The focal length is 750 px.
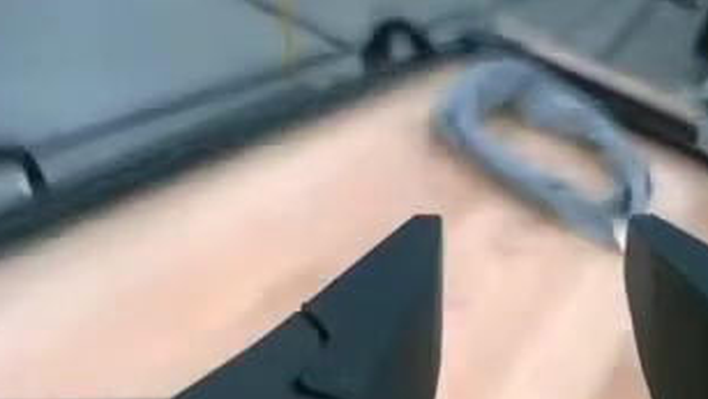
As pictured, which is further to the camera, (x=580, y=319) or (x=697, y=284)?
(x=580, y=319)

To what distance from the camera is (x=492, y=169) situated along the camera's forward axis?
0.618 m

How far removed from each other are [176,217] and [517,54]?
0.465 metres

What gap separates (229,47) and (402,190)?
2307mm

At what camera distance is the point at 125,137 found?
217.3 cm

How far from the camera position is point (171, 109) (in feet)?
7.634

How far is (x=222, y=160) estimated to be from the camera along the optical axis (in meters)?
0.556

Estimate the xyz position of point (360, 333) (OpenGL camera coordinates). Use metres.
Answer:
(0.001, -0.012, -0.072)

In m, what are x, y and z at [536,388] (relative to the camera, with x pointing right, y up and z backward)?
(0.104, -0.107, -0.423)

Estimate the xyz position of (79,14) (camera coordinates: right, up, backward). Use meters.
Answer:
(-0.955, 0.657, -2.751)

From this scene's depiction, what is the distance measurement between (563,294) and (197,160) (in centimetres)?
27.0

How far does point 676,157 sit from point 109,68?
2089 millimetres

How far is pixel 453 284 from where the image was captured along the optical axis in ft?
1.605

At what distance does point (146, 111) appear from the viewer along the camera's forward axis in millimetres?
2283

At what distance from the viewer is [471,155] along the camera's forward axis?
2.088 ft

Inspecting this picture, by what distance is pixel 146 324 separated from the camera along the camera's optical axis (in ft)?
1.358

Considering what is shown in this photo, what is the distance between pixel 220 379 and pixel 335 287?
2.0 cm

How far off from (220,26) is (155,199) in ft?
8.276

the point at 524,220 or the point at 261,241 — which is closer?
the point at 261,241

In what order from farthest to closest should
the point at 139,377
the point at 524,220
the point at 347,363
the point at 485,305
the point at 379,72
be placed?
1. the point at 379,72
2. the point at 524,220
3. the point at 485,305
4. the point at 139,377
5. the point at 347,363

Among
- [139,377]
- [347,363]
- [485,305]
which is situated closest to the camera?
[347,363]

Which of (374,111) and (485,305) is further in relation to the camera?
(374,111)

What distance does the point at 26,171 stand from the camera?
1.669 meters
